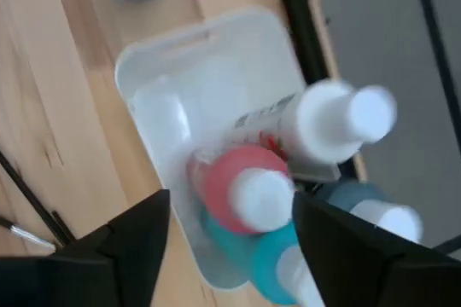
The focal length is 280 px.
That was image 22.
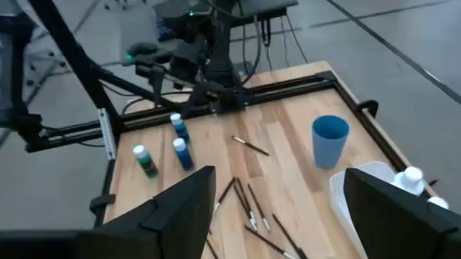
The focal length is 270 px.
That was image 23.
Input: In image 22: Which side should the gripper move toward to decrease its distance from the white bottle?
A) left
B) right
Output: B) right
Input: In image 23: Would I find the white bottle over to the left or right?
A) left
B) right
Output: B) right
